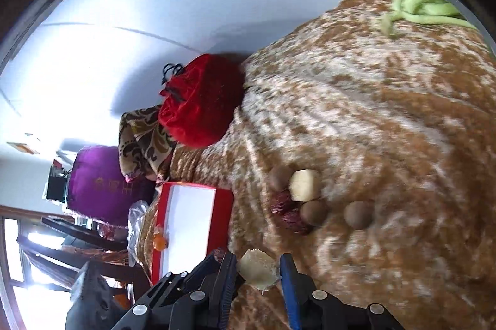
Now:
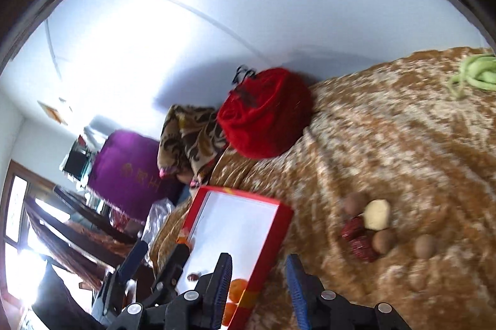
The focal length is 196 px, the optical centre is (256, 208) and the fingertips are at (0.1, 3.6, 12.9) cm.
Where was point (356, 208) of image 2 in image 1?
[279, 182]
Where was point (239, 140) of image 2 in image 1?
[179, 134]
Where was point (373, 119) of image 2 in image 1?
[291, 84]
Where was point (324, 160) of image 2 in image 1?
[250, 138]
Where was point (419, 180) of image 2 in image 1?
[346, 140]
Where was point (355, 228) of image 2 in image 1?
[284, 202]
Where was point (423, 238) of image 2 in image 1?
[353, 205]
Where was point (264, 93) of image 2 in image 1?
[189, 86]
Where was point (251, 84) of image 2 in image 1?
[176, 81]
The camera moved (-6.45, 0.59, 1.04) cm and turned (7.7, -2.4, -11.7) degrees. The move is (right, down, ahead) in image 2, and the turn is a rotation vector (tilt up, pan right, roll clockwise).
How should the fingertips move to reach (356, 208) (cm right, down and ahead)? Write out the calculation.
Same point in image 1: (279, 182)
Lens distortion: too large to triangulate
Estimated depth ≈ 17.4 cm
Right of the camera ≈ 9.8 cm
Down from the camera ≈ 0.0 cm
Offset = (right, down, depth) − fingertips = (9.8, 0.0, 17.4) − (0.1, 3.6, 12.9) = (9.7, -3.6, 4.5) cm
Between the fingers? no
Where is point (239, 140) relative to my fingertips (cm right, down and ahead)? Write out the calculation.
Same point in image 1: (179, 134)
Lens distortion: too large to triangulate
Estimated depth ≈ 29.9 cm
Right of the camera ≈ -2.8 cm
Down from the camera ≈ -11.1 cm
Offset = (right, down, depth) − fingertips = (-2.8, -11.1, 29.9) − (0.1, 3.6, 12.9) = (-2.9, -14.7, 17.0) cm
Between the fingers? no
